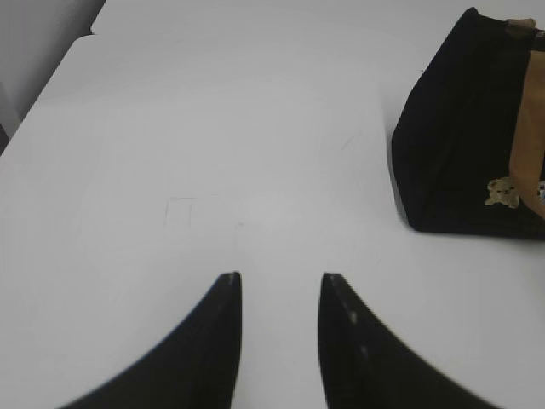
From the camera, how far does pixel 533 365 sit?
0.317 meters

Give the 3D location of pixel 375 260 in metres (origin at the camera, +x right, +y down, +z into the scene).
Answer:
(0.090, 0.060, 0.374)

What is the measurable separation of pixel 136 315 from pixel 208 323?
0.891 feet

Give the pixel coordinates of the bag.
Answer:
(464, 137)

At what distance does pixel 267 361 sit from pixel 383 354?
0.252m

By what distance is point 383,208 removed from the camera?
1.351ft

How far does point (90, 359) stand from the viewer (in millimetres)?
309

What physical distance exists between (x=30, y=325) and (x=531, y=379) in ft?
1.244

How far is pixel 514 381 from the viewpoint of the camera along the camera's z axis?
0.309 metres

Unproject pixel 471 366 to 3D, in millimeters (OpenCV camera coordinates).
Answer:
(147, 130, 315)

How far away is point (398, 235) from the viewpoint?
1.284 feet

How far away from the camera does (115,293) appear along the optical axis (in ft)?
1.128

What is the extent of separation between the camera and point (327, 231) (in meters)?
0.392

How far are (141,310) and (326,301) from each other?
26.7 cm

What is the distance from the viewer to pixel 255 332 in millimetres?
325
